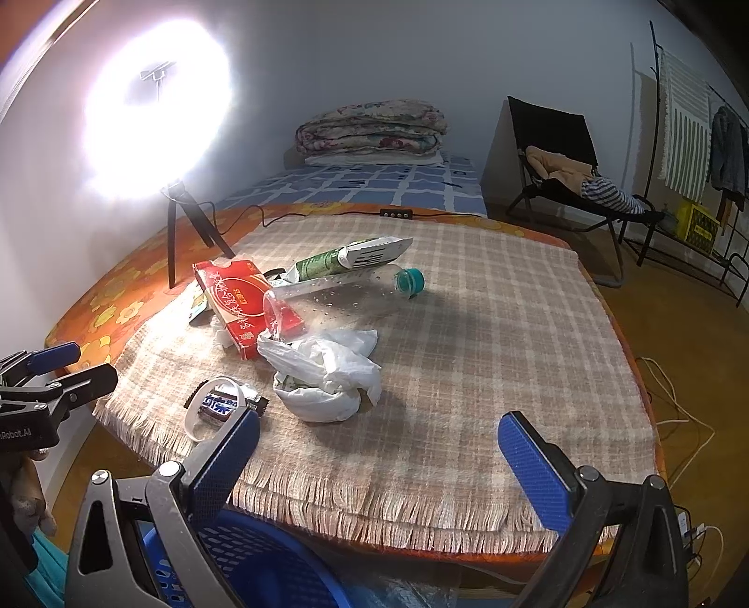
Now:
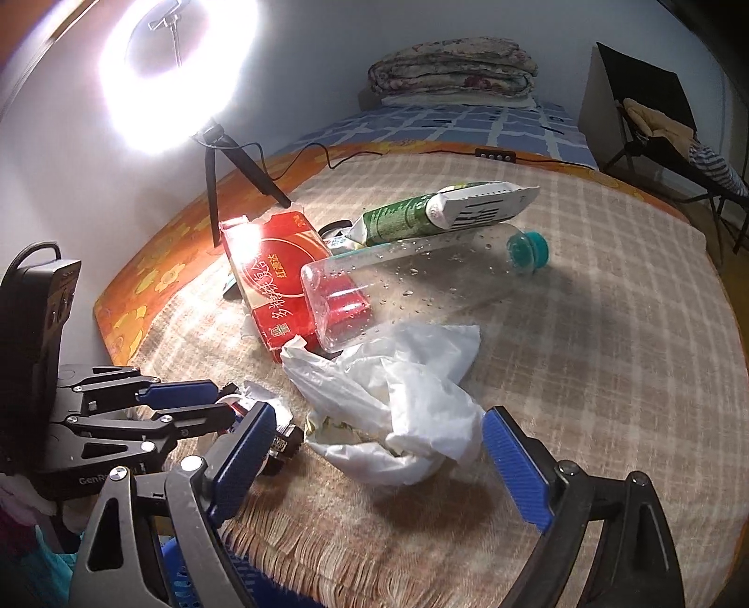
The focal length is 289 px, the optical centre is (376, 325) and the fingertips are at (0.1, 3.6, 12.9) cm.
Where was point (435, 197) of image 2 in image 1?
[343, 249]
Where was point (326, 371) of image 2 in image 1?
[285, 348]
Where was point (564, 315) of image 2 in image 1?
[437, 319]
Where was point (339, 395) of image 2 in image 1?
[293, 360]
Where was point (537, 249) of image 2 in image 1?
[415, 281]
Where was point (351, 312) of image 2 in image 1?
[294, 324]
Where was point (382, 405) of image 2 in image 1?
[319, 365]
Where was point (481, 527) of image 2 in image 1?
[395, 445]
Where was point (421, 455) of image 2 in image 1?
[345, 389]
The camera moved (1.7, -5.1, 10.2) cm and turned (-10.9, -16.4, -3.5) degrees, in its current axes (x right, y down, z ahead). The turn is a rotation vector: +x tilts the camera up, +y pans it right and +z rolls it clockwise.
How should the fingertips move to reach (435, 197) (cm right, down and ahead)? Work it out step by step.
Match in image 1: (343, 249)
Lens distortion: too large to triangulate
Depth ≈ 14.4 cm
Right of the camera ≈ 3.2 cm
Down from the camera ≈ -7.0 cm
Offset = (right, down, depth) − fingertips = (3.2, -7.0, 14.4) − (0.1, 3.6, 12.9) = (3.1, -10.6, 1.5) cm
Between the fingers? no
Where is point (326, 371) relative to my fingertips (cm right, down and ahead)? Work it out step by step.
Match in image 1: (285, 348)
Lens distortion: small
Without the rotation = (285, 348) rotated by (10.9, 16.4, 3.5) degrees = (371, 290)
Disparity in y = 290 − 371 = -81 px
Pixels from centre = 290 − 325 = -35 px
Depth = (focal length × move down − pixels from centre × move ahead) ÷ disparity = (289 × (-5.1) − (-35) × 10.2) ÷ (-81) = (-1473.9 − (-357)) ÷ (-81) = -1116.9 ÷ (-81) = 13.8 cm
Right of the camera = (x − centre x) × depth ÷ focal length = (326 − 376) × 13.8 ÷ 289 = -2.4 cm
Down from the camera = (y − centre y) × depth ÷ focal length = (371 − 325) × 13.8 ÷ 289 = 2.2 cm
Offset = (right, down, depth) − fingertips = (-2.4, 2.2, 13.8) − (0.1, 3.6, 12.9) = (-2.5, -1.4, 0.9) cm
Between the fingers? maybe
